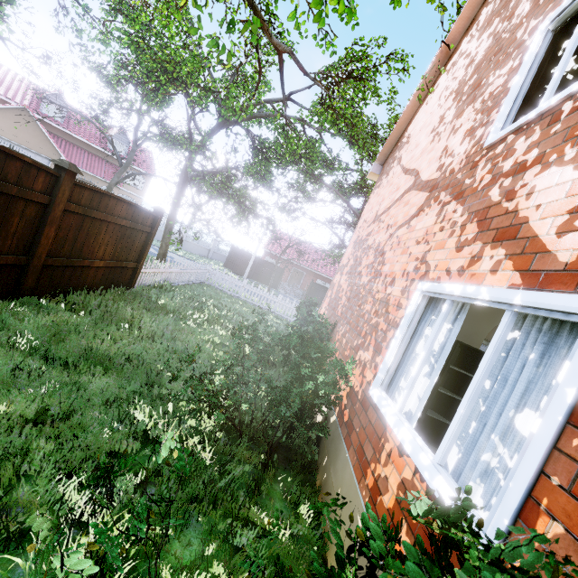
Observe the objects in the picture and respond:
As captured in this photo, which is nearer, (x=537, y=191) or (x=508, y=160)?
(x=537, y=191)

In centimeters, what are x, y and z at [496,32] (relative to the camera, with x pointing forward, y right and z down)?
(441, 316, -391)

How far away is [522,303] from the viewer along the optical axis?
1.80 m

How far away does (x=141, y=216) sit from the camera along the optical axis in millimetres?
7199

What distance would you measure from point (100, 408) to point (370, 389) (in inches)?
119

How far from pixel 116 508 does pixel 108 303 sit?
474cm

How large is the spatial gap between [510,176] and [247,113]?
30.8ft

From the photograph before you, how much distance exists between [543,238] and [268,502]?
3.48m

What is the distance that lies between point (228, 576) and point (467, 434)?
7.00 feet

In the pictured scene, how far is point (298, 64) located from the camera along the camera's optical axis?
833cm

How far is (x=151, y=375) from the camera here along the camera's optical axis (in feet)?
13.8

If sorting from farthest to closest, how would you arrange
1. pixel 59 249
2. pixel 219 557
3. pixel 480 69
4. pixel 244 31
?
pixel 59 249, pixel 480 69, pixel 244 31, pixel 219 557

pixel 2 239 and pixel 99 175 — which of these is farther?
pixel 99 175

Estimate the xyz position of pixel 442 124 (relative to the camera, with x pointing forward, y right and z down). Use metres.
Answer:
(5.09, 2.71, -2.90)

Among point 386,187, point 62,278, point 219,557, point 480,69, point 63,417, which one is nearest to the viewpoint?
point 219,557

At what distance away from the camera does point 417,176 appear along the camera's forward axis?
17.1 ft

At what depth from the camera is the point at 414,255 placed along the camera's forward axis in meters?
3.82

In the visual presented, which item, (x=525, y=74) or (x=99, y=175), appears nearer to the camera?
(x=525, y=74)

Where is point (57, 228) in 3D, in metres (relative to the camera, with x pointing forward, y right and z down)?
(4.95, -3.96, -1.04)

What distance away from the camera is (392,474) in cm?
235

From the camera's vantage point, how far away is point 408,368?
304 cm

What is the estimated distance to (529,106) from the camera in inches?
117

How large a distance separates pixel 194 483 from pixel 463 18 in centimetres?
958
